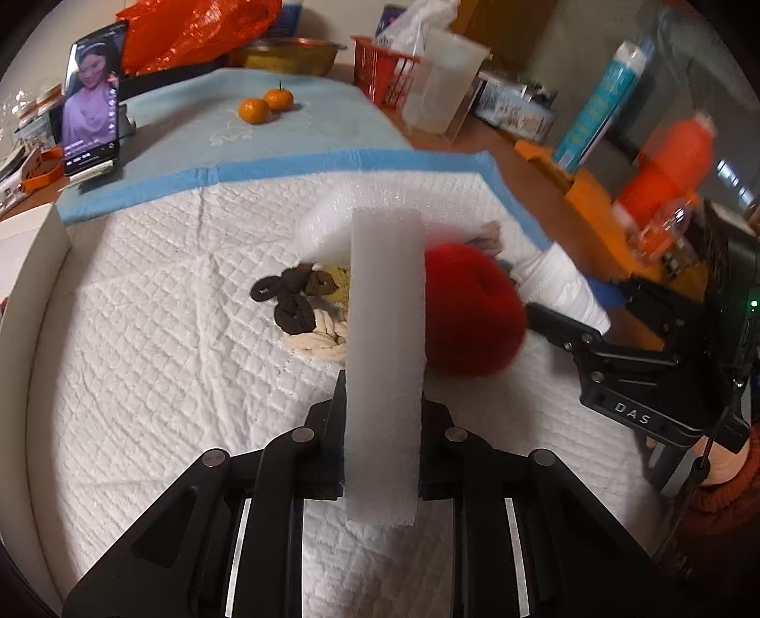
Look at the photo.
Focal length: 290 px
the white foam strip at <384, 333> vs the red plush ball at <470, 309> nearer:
the white foam strip
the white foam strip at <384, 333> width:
2 centimetres
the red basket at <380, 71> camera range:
31 centimetres
